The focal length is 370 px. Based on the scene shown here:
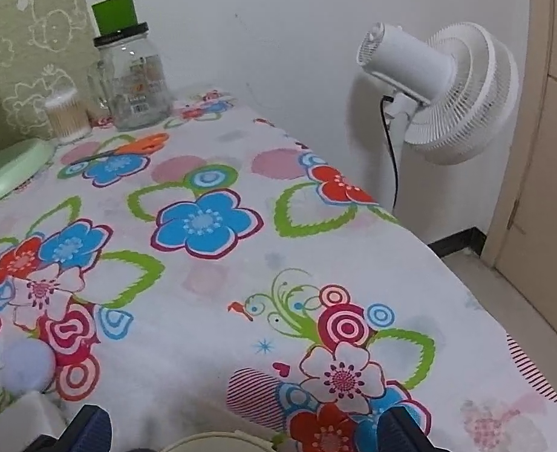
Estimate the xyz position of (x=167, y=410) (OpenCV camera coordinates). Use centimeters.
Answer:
(-5.2, 8.5, 15.3)

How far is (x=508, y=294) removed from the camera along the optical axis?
1.121 m

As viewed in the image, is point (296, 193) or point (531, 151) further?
point (531, 151)

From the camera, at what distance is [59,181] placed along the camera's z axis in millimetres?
373

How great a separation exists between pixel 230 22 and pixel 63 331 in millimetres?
561

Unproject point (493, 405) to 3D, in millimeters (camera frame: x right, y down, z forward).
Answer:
(107, 78, 142)

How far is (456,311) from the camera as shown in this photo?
190mm

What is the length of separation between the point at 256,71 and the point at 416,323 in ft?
1.871

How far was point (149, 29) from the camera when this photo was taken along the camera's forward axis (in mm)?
519

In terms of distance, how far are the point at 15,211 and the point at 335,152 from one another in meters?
0.635

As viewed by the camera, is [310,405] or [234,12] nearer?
[310,405]

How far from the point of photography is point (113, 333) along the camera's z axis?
192mm

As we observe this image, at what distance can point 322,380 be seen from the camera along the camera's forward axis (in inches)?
6.41

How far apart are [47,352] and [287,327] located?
0.457 feet

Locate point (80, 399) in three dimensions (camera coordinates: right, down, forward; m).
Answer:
(-0.103, 0.086, 0.158)

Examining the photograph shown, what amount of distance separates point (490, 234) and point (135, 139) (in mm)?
1187

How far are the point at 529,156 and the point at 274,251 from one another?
1.059 meters

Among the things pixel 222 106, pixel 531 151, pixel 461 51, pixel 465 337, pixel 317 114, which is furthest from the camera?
pixel 531 151

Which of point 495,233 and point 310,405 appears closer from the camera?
point 310,405

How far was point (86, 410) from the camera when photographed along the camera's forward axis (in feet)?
0.296

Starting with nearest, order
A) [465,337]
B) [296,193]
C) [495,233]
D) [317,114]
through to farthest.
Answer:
[465,337] < [296,193] < [317,114] < [495,233]

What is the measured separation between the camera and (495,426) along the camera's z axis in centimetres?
13.4

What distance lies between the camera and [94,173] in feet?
1.217
